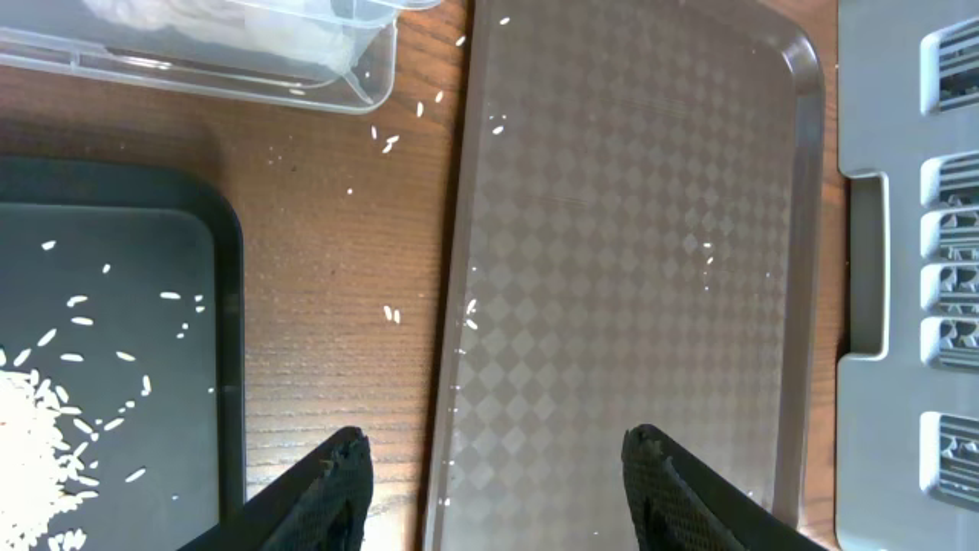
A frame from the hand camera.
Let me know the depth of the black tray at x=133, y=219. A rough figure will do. Approx. 19 cm.
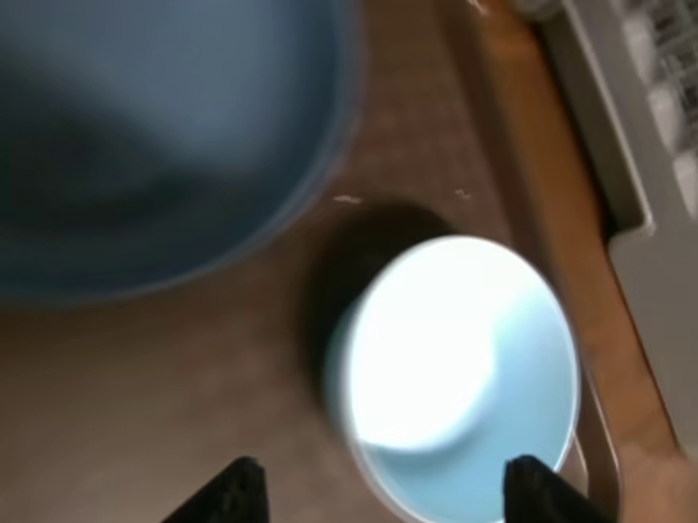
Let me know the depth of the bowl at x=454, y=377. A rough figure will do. Approx. 27 cm.
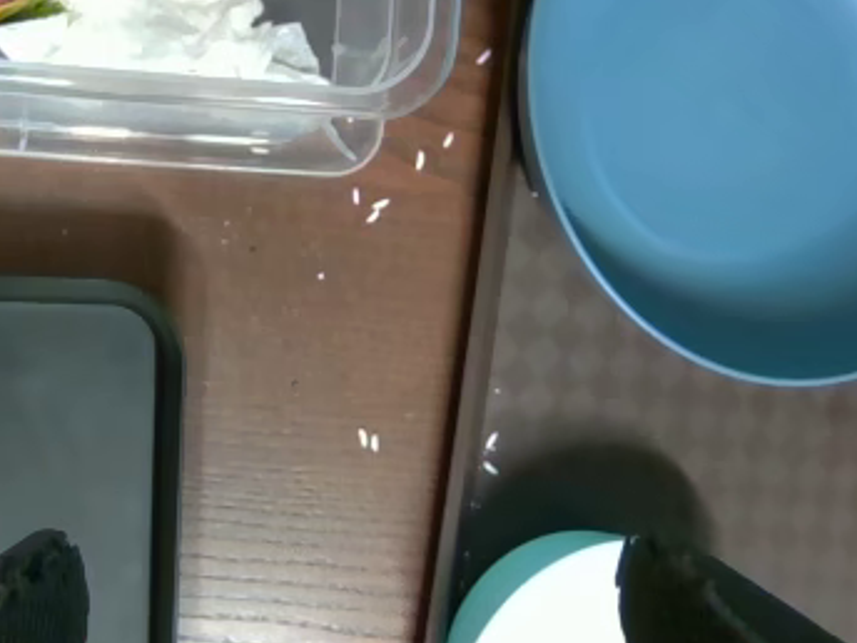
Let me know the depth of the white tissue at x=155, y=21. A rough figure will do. Approx. 22 cm.
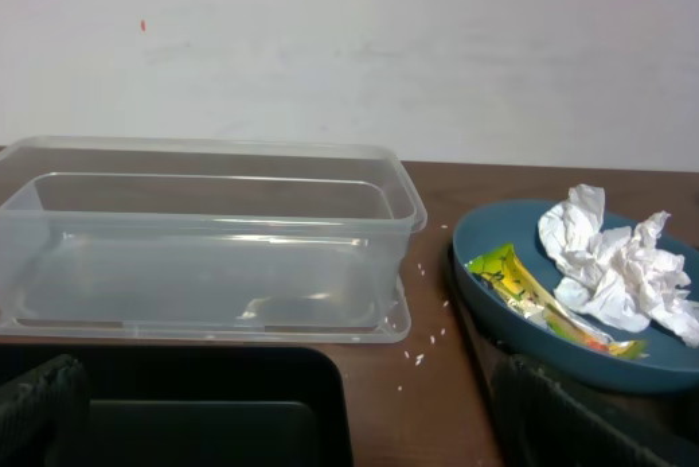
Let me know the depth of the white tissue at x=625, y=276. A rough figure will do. Approx. 34 cm.
